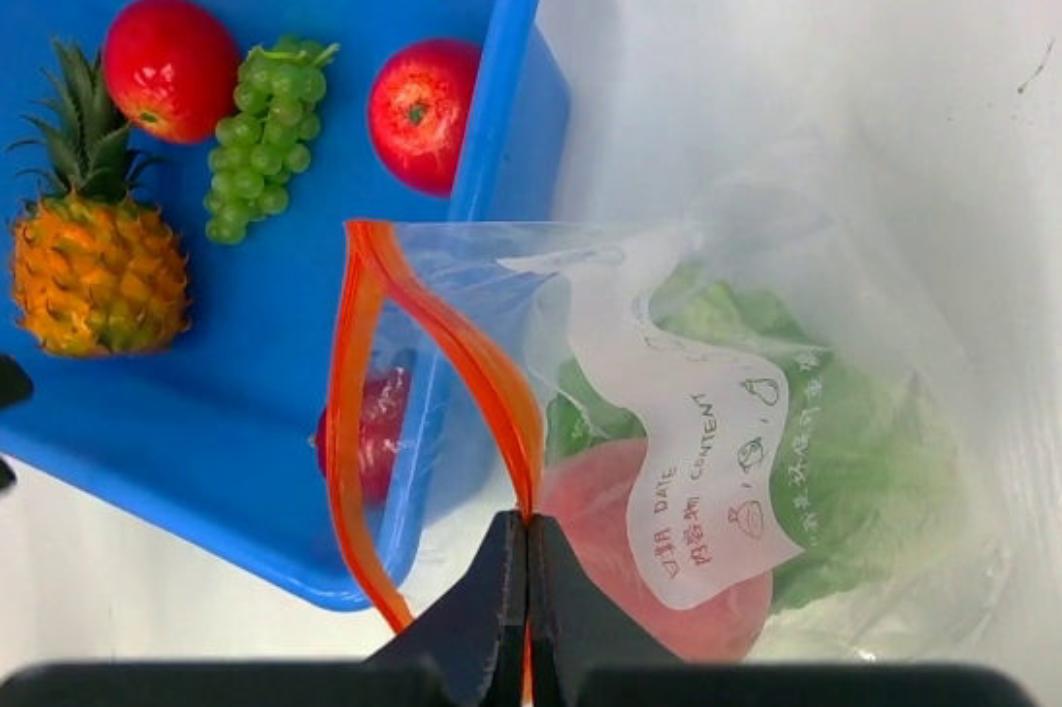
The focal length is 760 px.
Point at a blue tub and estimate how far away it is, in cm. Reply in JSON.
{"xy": [189, 437], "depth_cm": 46.8}
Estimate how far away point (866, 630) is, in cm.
34.2
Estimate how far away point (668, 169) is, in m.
0.39
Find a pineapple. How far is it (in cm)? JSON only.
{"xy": [98, 267], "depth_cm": 44.5}
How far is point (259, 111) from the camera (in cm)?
46.1
